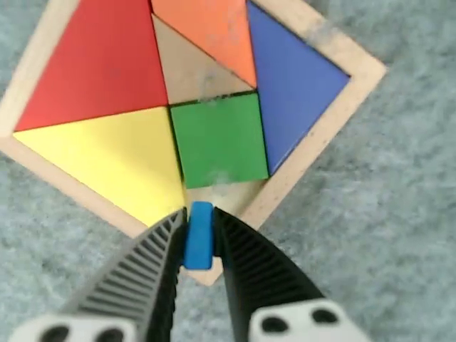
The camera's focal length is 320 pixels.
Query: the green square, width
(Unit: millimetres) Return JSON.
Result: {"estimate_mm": 36}
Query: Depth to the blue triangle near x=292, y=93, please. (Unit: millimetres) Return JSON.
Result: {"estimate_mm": 127}
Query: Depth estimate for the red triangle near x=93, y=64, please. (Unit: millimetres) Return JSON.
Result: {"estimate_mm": 129}
